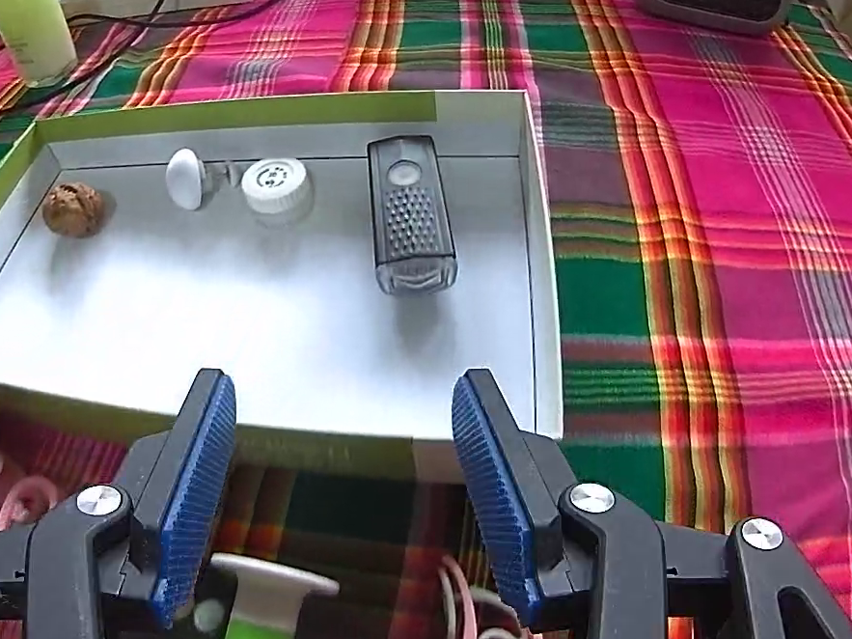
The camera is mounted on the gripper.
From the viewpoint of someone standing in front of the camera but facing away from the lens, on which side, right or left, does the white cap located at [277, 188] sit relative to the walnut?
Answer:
Right
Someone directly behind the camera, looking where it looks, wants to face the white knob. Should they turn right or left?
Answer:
Left
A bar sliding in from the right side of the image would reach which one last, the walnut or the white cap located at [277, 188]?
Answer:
The walnut
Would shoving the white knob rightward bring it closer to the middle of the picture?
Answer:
Yes
